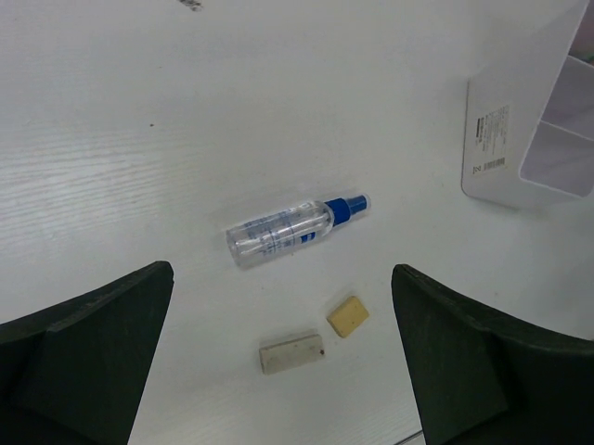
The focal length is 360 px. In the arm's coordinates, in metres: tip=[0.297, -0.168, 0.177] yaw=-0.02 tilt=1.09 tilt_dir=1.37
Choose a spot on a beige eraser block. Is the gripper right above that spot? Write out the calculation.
Beige eraser block: at (351, 312)
Spot straight below the gripper: (220, 281)
Offset right in the image ≈ 0.114 m
Offset up in the image ≈ -0.026 m
Image right, in the arm's axes = (cos(yaw), sin(yaw)) = (cos(-0.02), sin(-0.02)) = (1.000, -0.020)
Image up, in the arm's axes = (-sin(yaw), cos(yaw)) = (0.020, 1.000)
Move = offset right · image right + offset up · image up = 0.114 · (1.000, -0.020) + (-0.026) · (0.020, 1.000) = (0.113, -0.028) m
Target = tip + move = (0.297, -0.168) + (0.113, -0.028) = (0.410, -0.196) m
Distance to move = √(0.113² + (-0.028)²) = 0.116 m
Lined up (within 0.02 m)? 0.116 ≥ 0.02, so no
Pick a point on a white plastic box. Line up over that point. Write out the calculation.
White plastic box: at (529, 144)
Spot straight below the gripper: (220, 281)
Offset right in the image ≈ 0.251 m
Offset up in the image ≈ 0.121 m
Image right, in the arm's axes = (cos(yaw), sin(yaw)) = (cos(-0.02), sin(-0.02)) = (1.000, -0.020)
Image up, in the arm's axes = (-sin(yaw), cos(yaw)) = (0.020, 1.000)
Move = offset right · image right + offset up · image up = 0.251 · (1.000, -0.020) + 0.121 · (0.020, 1.000) = (0.253, 0.116) m
Target = tip + move = (0.297, -0.168) + (0.253, 0.116) = (0.550, -0.052) m
Distance to move = √(0.253² + 0.116²) = 0.278 m
Lined up before moving (within 0.02 m)? 0.278 ≥ 0.02, so no
